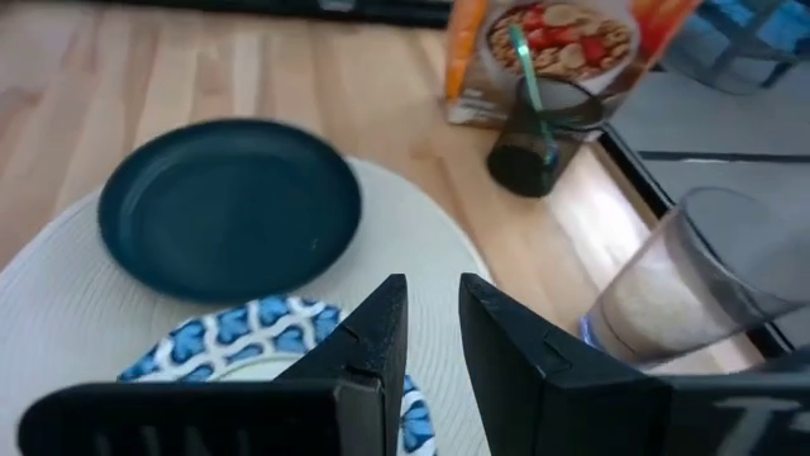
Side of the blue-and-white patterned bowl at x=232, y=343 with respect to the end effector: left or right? Left
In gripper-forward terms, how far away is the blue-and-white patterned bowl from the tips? Around 4.8 inches
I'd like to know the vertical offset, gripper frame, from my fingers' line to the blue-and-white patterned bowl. Down: 4.1 inches
